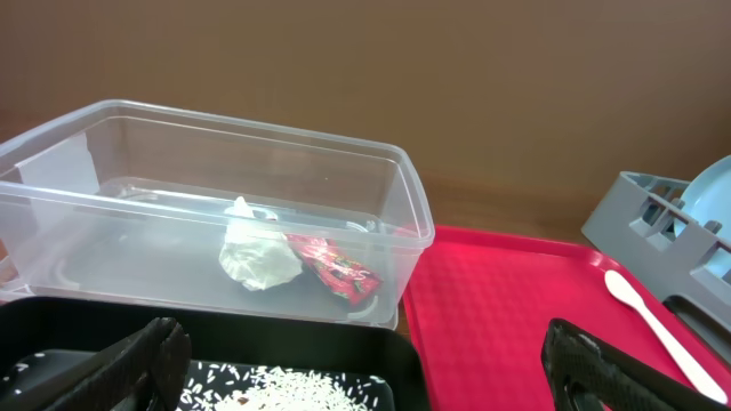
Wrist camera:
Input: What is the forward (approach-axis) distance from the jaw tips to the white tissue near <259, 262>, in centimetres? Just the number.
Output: 15.1
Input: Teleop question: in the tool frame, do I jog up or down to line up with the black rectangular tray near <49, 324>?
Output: down
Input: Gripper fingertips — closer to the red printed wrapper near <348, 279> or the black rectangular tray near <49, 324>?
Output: red printed wrapper
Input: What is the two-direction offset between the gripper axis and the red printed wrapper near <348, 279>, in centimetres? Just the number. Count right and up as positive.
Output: [-1.3, -10.0]
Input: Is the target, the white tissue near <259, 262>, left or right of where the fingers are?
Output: left
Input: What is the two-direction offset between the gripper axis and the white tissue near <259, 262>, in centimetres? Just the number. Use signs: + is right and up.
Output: [-7.7, -8.1]
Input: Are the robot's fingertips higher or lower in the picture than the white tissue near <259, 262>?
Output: lower
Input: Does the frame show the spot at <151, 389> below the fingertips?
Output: yes
